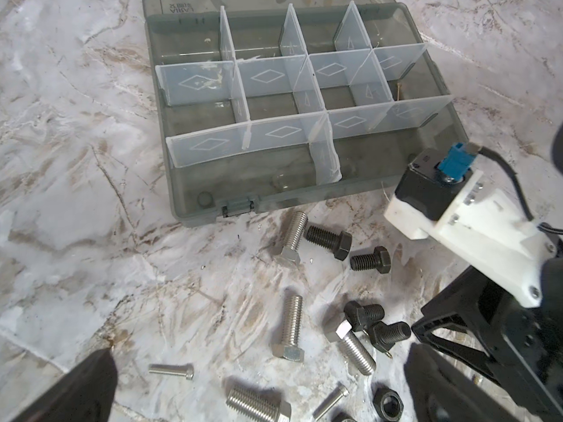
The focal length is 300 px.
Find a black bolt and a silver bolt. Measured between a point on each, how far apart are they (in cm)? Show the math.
Black bolt: pixel (337, 243), depth: about 28.2 cm
Silver bolt: pixel (273, 415), depth: about 23.1 cm
Difference across the image: about 13.3 cm
Depth difference = 28.2 - 23.1 = 5.1 cm
Distance = sqrt(difference across the image^2 + depth difference^2) = sqrt(13.3^2 + 5.1^2) = 14.2 cm
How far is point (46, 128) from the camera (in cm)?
29.0
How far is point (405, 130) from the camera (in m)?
0.35
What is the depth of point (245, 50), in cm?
35.1
